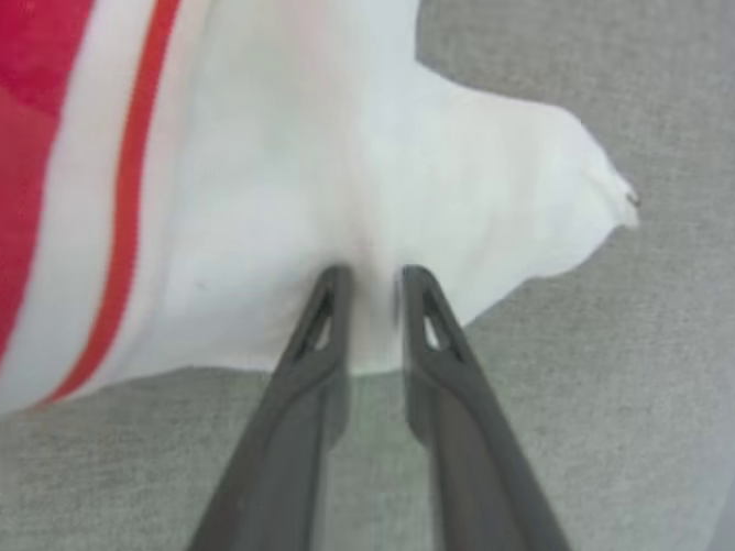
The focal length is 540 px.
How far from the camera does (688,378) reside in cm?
18.4

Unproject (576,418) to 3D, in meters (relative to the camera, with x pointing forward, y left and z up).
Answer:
(0.169, -0.065, -0.044)

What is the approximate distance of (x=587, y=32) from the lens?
0.133 metres

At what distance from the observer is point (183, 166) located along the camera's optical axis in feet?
0.330

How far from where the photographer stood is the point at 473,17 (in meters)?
0.120

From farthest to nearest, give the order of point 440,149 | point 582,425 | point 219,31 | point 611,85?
1. point 582,425
2. point 611,85
3. point 440,149
4. point 219,31

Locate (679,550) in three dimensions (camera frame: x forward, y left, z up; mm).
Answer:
(205, -118, -104)

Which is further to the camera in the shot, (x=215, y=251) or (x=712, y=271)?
(x=712, y=271)

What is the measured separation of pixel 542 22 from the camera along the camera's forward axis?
0.127m

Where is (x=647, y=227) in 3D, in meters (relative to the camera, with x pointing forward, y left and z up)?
(0.160, -0.084, 0.015)

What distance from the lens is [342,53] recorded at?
10.4cm

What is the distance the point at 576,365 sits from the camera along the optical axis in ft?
0.535

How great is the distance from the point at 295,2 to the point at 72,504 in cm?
11.2

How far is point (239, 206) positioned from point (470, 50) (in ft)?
0.210

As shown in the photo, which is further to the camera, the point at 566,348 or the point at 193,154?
the point at 566,348

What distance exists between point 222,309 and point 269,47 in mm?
52

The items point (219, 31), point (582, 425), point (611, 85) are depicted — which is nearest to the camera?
point (219, 31)

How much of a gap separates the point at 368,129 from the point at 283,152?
1.8cm

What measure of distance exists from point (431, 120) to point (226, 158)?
4.5 cm

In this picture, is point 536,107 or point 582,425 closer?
point 536,107

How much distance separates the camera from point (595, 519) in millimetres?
185

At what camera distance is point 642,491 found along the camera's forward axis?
191mm

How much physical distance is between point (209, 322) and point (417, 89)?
0.065m
